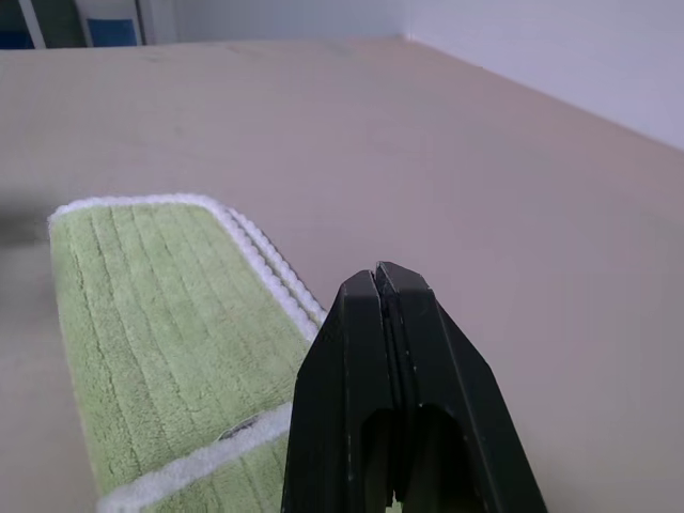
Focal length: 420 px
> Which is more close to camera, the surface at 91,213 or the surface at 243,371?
The surface at 243,371.
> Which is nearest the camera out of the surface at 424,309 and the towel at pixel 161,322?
The surface at 424,309.
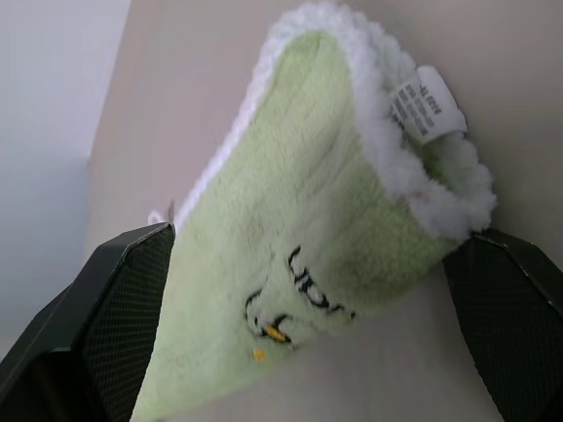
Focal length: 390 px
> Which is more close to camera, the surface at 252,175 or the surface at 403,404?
The surface at 403,404.
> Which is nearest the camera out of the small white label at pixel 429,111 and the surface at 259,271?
The small white label at pixel 429,111.
